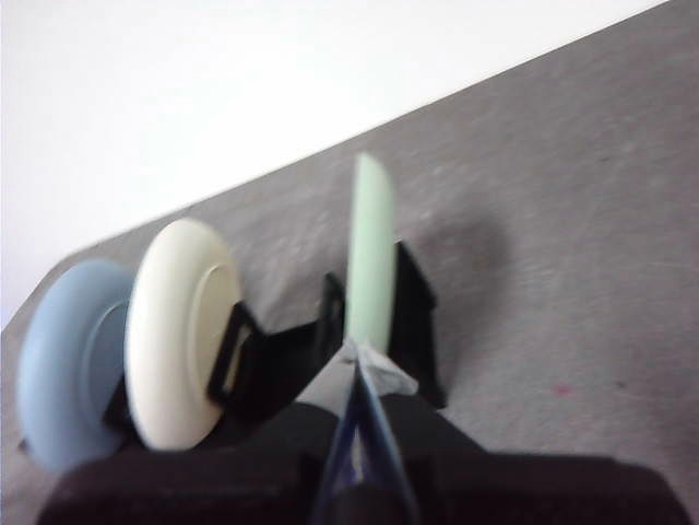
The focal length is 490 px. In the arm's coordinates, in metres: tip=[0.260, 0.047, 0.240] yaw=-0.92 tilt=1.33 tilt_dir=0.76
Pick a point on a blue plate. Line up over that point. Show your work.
Blue plate: pixel (71, 360)
Going straight down, the gripper lands: below the picture
Offset right in the picture ≈ -0.293 m
Offset up in the picture ≈ 0.181 m
Picture right, in the arm's axes = (cos(yaw), sin(yaw)) = (cos(-0.92), sin(-0.92)) = (0.606, -0.796)
Picture up, in the arm's axes = (-sin(yaw), cos(yaw)) = (0.796, 0.606)
Move = offset right · picture right + offset up · picture up = -0.293 · (0.606, -0.796) + 0.181 · (0.796, 0.606) = (-0.033, 0.343) m
New position = tip + move = (0.260, 0.047) + (-0.033, 0.343) = (0.227, 0.390) m
Length of the move = √((-0.033)² + 0.343²) = 0.345 m
Lined up already (within 0.02 m)? 0.345 ≥ 0.02, so no
